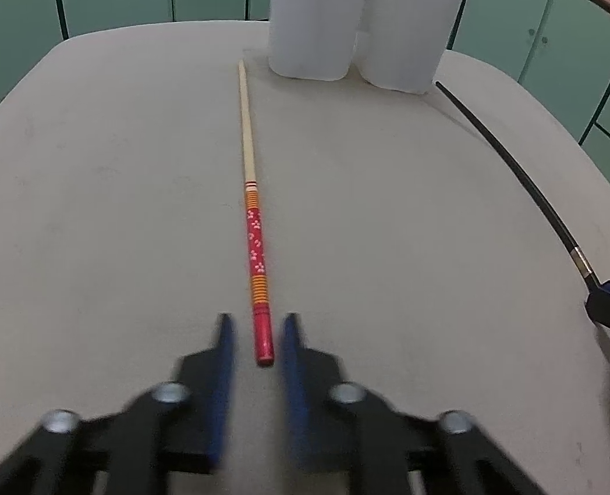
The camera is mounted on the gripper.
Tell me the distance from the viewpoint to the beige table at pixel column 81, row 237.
Estimated at 0.14 meters.
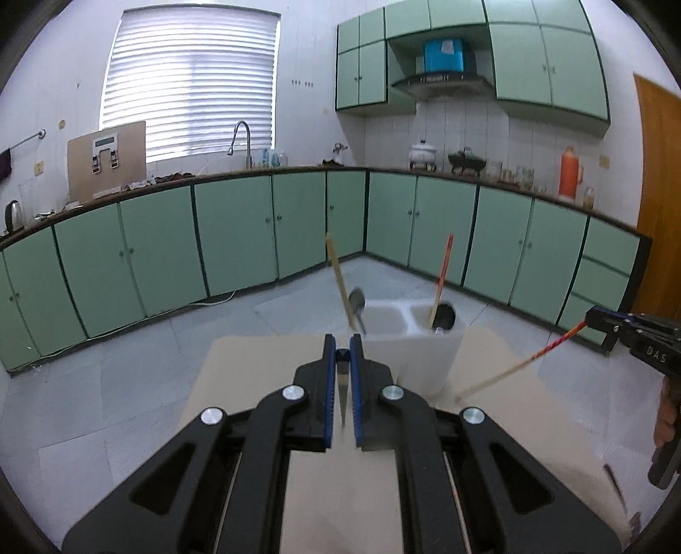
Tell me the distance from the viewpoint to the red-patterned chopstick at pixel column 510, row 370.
Estimated at 0.36 meters.
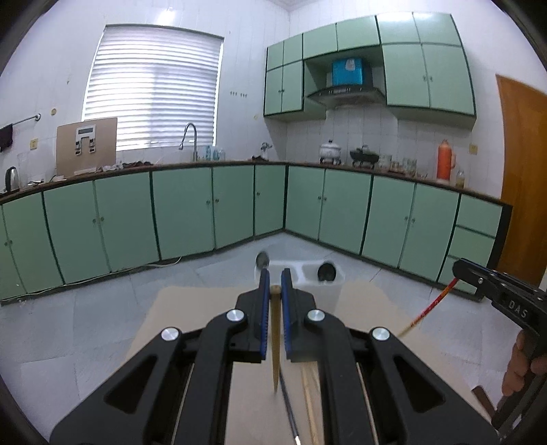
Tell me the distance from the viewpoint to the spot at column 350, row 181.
Estimated at 1.69 meters.
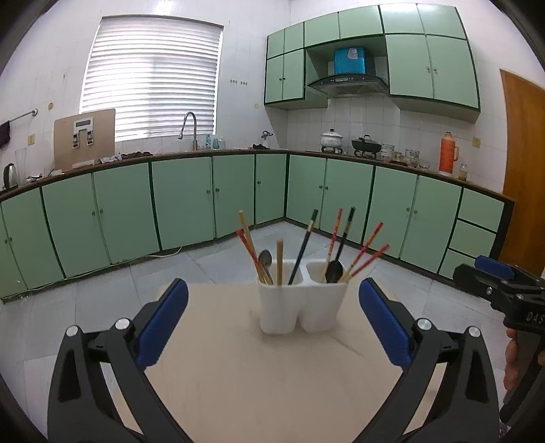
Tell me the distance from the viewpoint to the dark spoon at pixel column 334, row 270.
Estimated at 0.36 meters.
